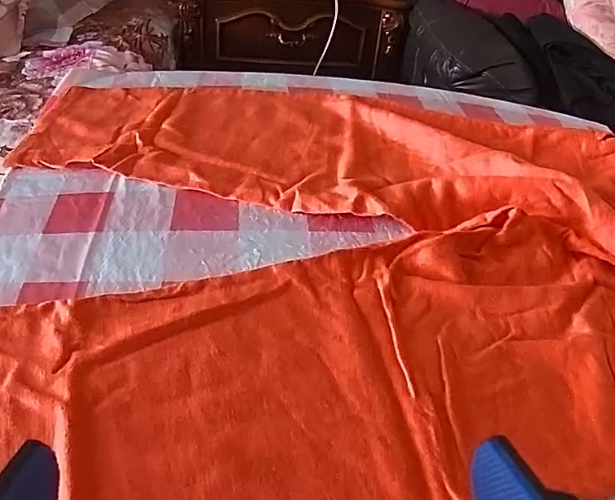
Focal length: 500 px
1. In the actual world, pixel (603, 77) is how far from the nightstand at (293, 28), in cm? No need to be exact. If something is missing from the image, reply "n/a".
Approximately 74 cm.
